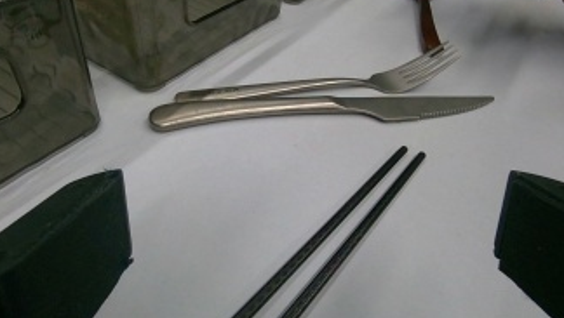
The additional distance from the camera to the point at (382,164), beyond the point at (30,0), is 2.8 inches.
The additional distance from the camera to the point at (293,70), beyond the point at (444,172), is 2.0 inches.
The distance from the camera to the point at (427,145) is 9.0 inches.
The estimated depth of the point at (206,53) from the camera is 10.0 inches.
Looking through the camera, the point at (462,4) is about 15.1 inches away.
